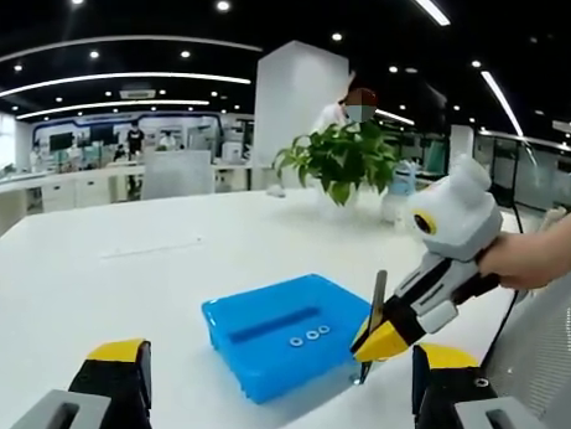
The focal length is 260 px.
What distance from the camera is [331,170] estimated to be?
759 millimetres

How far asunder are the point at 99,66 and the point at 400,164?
4.908m

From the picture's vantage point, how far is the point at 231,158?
11.826 feet

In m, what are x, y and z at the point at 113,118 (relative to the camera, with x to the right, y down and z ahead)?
(-3.437, -1.936, 4.142)

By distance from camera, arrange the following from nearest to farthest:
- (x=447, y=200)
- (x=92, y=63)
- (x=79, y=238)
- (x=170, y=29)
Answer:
(x=447, y=200) < (x=79, y=238) < (x=170, y=29) < (x=92, y=63)

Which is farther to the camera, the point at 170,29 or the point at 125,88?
the point at 125,88

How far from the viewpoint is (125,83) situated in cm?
397.4

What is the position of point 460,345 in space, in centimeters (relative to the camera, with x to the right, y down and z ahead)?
(23.5, 17.4, 26.0)

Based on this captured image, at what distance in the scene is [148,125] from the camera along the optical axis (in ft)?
14.552

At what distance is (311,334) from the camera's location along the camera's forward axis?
0.987ft

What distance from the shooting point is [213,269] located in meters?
0.468

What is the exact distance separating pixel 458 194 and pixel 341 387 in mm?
213

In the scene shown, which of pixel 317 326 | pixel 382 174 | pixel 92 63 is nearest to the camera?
pixel 317 326

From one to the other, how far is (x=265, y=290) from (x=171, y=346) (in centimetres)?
13.6

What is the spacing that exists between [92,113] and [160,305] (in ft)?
18.429

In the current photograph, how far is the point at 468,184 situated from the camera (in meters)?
0.170

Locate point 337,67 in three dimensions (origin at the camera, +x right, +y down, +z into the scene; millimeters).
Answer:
(712, -2001, 3110)

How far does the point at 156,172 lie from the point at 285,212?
1061 millimetres

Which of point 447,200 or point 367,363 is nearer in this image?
point 447,200

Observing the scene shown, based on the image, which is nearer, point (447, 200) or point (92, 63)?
point (447, 200)

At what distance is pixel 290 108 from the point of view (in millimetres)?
3012

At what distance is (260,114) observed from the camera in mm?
3598

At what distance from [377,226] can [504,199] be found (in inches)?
203.78
